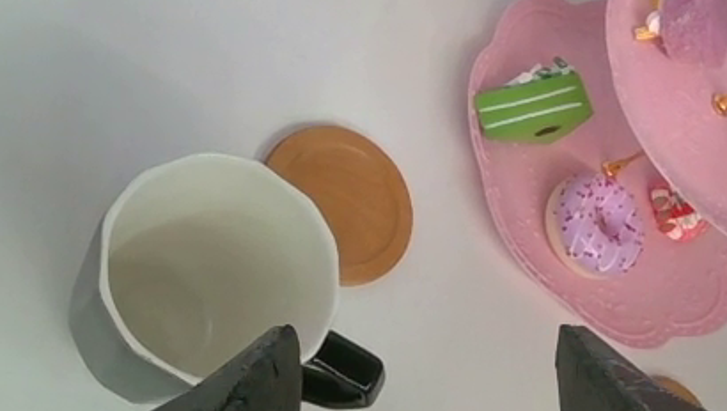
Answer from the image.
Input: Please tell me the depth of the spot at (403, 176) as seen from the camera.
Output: around 17.4 inches
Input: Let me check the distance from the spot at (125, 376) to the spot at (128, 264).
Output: around 2.8 inches
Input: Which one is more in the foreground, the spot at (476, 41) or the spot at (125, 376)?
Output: the spot at (125, 376)
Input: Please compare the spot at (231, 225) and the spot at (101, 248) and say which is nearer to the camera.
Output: the spot at (101, 248)
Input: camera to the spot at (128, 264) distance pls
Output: around 13.2 inches
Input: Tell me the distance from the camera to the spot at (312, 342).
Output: around 10.6 inches
